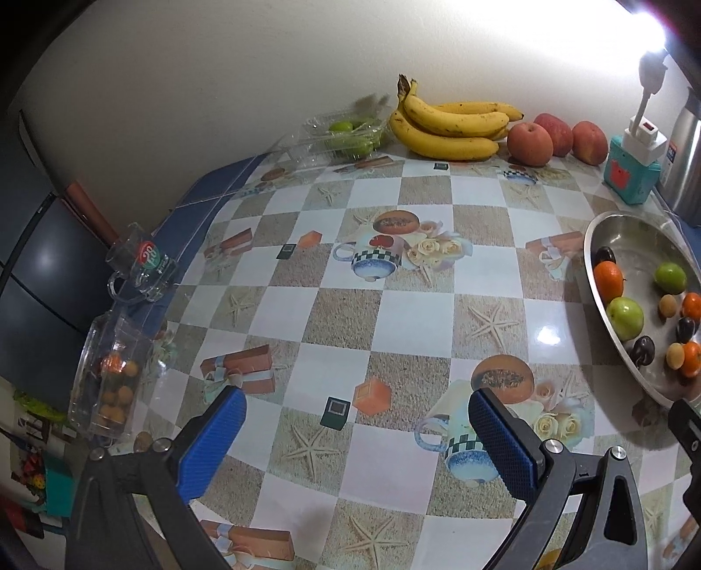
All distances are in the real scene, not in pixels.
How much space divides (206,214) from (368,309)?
0.41 meters

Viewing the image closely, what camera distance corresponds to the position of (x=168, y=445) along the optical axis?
6.1 cm

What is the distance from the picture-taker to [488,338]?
0.660 ft

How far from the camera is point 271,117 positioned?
460mm

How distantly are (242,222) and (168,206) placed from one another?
63.9 centimetres

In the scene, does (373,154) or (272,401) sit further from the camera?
(373,154)

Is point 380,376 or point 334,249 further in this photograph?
point 334,249

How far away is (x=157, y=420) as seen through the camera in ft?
0.79

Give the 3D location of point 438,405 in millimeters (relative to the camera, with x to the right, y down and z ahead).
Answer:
(63, 73, 186)

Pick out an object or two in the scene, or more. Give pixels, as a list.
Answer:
- glass mug (140, 268)

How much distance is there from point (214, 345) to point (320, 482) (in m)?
0.19

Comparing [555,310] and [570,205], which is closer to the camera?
[555,310]

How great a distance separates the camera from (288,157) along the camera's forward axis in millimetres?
473

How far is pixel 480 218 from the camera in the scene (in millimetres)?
265

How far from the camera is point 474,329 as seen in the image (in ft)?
0.69

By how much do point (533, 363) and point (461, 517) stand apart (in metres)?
0.13

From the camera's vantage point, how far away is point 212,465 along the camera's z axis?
71 mm

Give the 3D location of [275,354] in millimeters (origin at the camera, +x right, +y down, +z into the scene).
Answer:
(-76, 44, 246)
